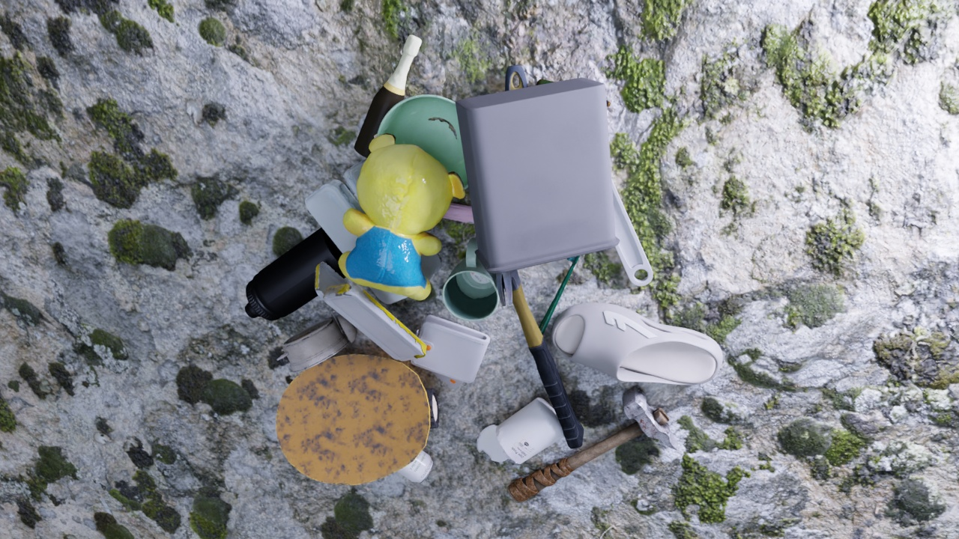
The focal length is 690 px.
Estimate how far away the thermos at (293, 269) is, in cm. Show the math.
Opposite edges: (246, 312), (337, 247)
Actual size across the view ≈ 18.0 cm
Size in pixels = √((337 − 246)² + (312 − 247)²) = 112 px
Depth = focal length × actual size ÷ size in pixels = 690 × 18.0 ÷ 112 = 110.9 cm
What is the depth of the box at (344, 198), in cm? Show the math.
Opposite edges: (316, 188), (405, 299)
Actual size across the view ≈ 21.6 cm
Size in pixels = √((405 − 316)² + (299 − 188)²) = 142 px
Depth = focal length × actual size ÷ size in pixels = 690 × 21.6 ÷ 142 = 105.0 cm
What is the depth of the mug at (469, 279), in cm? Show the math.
Opposite edges: (472, 238), (472, 320)
Actual size across the view ≈ 12.4 cm
Size in pixels = 320 − 238 = 82 px
Depth = focal length × actual size ÷ size in pixels = 690 × 12.4 ÷ 82 = 104.3 cm
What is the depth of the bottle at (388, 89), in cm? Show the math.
Opposite edges: (421, 39), (358, 153)
Actual size across the view ≈ 18.7 cm
Size in pixels = √((421 − 358)² + (153 − 39)²) = 130 px
Depth = focal length × actual size ÷ size in pixels = 690 × 18.7 ÷ 130 = 99.3 cm
